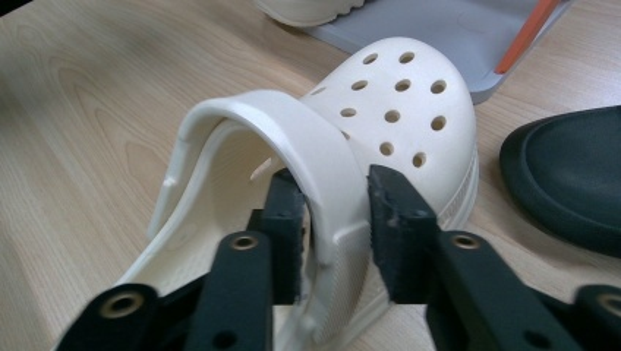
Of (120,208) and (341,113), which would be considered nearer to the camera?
(341,113)

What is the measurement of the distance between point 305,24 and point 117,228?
217mm

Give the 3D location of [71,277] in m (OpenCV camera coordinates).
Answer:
(-0.149, 0.064, 0.197)

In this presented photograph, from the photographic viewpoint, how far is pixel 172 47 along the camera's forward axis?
31.1 centimetres

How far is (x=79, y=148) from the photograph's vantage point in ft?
0.836

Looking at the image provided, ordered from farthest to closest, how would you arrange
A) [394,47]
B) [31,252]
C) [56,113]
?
[56,113] > [31,252] > [394,47]

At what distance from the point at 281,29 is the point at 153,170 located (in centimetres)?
17.6

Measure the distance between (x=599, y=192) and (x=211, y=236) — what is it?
197 millimetres

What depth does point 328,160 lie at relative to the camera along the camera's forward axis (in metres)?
0.091

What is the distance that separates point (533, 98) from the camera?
22.3 cm

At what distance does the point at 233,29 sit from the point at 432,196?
0.899 feet

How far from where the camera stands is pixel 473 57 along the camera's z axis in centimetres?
23.5

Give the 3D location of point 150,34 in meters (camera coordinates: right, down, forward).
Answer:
(-0.166, -0.146, 0.328)

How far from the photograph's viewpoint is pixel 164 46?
1.027 feet

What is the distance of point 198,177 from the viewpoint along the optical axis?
142 millimetres

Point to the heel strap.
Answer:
(293,123)

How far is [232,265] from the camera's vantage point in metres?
0.063

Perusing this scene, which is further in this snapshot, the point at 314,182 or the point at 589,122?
the point at 589,122
